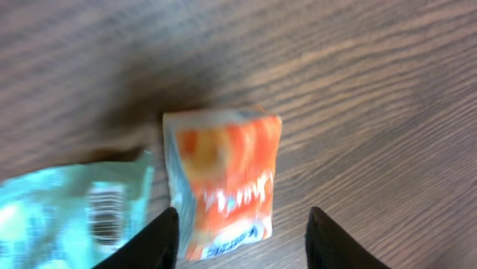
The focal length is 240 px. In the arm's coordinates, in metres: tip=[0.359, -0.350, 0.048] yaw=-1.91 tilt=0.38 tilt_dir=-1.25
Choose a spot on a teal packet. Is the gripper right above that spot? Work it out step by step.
Teal packet: pixel (73, 205)
Where the gripper would land: (225, 197)
Gap right in the picture ≈ -0.066 m
Gap up in the picture ≈ -0.001 m
Picture right, in the arm's axes = (cos(yaw), sin(yaw)) = (cos(-1.91), sin(-1.91)) = (-0.333, -0.943)
Picture up, in the arm's axes = (-sin(yaw), cos(yaw)) = (0.943, -0.333)
Move = gap right × picture right + gap up × picture up = -0.066 × (-0.333, -0.943) + (-0.001) × (0.943, -0.333) = (0.021, 0.063) m
Target = tip + move = (0.359, -0.350) + (0.021, 0.063) = (0.380, -0.287) m
Distance to move = √(0.021² + 0.063²) = 0.066 m
Lined up (within 0.02 m)? 0.066 ≥ 0.02, so no
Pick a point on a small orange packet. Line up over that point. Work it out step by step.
Small orange packet: pixel (220, 142)
Where the gripper would land: (225, 197)
Gap right in the picture ≈ -0.001 m
Gap up in the picture ≈ 0.026 m
Picture right, in the arm's axes = (cos(yaw), sin(yaw)) = (cos(-1.91), sin(-1.91)) = (-0.333, -0.943)
Picture up, in the arm's axes = (-sin(yaw), cos(yaw)) = (0.943, -0.333)
Move = gap right × picture right + gap up × picture up = -0.001 × (-0.333, -0.943) + 0.026 × (0.943, -0.333) = (0.025, -0.008) m
Target = tip + move = (0.359, -0.350) + (0.025, -0.008) = (0.384, -0.358) m
Distance to move = √(0.025² + (-0.008)²) = 0.026 m
Lined up before moving (within 0.02 m)? 0.026 ≥ 0.02, so no
